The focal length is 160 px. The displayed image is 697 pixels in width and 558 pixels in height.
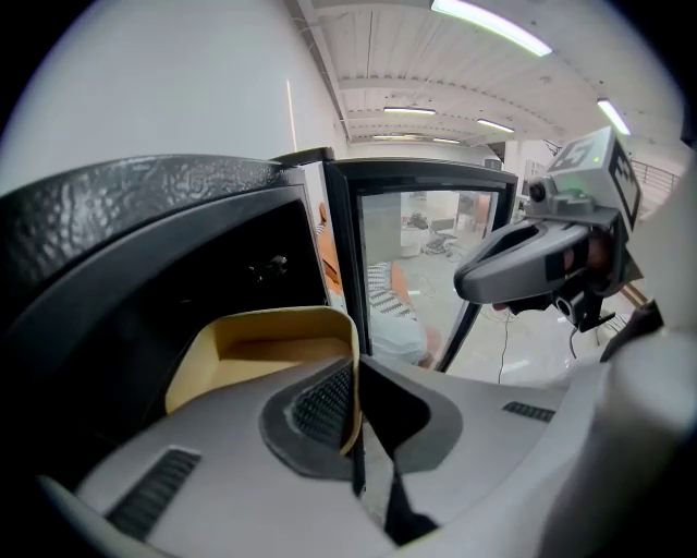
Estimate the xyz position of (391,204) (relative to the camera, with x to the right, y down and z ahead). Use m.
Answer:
(0.057, -0.103, 0.223)

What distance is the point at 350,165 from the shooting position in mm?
152

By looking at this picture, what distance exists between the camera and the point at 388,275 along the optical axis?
29.0 centimetres

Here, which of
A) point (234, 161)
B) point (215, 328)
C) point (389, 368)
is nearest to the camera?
point (234, 161)

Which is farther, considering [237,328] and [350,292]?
[350,292]

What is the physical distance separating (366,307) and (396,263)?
9.4 cm

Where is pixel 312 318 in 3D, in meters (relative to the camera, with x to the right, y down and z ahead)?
(-0.036, 0.038, 0.142)

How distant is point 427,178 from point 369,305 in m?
0.216

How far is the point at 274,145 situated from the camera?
0.685 metres

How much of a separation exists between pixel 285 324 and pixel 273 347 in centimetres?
3.1

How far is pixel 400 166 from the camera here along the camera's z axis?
16.5 centimetres

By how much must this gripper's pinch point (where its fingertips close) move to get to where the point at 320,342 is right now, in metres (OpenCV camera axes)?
(-0.038, 0.010, 0.038)

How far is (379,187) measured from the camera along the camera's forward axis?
186 millimetres

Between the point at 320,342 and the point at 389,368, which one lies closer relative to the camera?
the point at 389,368

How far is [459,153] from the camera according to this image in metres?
4.703

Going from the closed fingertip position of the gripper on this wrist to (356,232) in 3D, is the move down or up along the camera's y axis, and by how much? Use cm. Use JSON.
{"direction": "up", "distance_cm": 10.7}

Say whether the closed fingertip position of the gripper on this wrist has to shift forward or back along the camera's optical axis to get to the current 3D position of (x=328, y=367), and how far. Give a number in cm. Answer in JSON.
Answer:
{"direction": "back", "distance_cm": 2.5}

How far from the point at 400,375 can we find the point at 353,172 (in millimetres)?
182

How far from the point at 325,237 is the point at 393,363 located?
1.189m

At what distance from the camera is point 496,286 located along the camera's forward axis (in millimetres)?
90

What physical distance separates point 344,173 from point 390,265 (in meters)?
0.169

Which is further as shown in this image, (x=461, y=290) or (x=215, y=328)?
(x=215, y=328)

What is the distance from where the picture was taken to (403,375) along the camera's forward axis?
77 millimetres

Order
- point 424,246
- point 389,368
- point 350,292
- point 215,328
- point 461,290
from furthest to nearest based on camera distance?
point 424,246, point 350,292, point 215,328, point 461,290, point 389,368

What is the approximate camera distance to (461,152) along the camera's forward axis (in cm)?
468.9

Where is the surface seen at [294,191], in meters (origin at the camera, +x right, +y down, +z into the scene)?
(-0.057, -0.084, 0.148)

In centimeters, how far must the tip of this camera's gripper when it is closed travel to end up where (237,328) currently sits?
12.9
